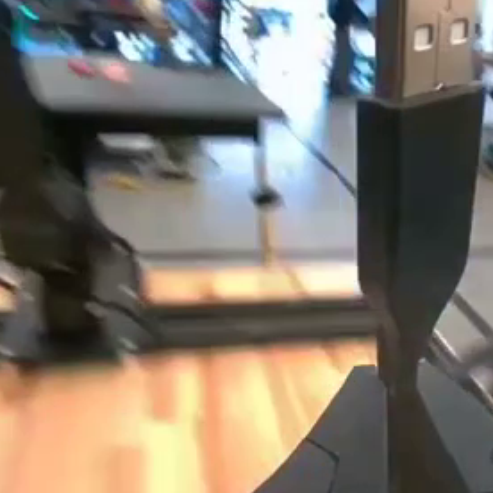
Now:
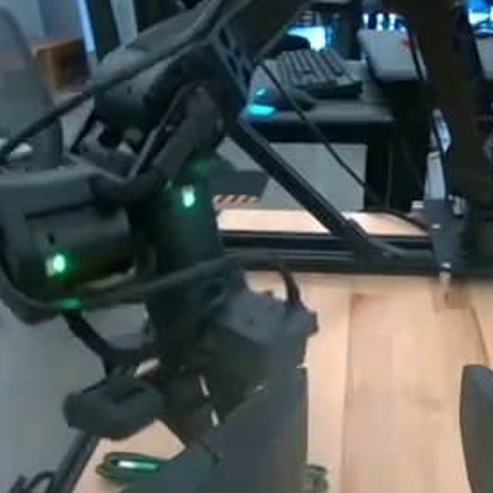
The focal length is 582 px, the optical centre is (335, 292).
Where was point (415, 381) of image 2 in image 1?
out of view
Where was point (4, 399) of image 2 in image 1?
out of view
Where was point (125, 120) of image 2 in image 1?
moved
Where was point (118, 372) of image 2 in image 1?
out of view
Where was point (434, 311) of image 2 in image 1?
out of view
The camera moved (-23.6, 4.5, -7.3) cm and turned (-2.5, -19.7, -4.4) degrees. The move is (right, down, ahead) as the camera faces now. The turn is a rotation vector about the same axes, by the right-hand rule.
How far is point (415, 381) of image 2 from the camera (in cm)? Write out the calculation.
Same point in image 1: out of view, so can't triangulate
Depth by eye ≈ 53.3 cm
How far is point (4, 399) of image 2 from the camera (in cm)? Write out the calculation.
Same point in image 1: out of view, so can't triangulate
Depth by eye ≈ 173.7 cm
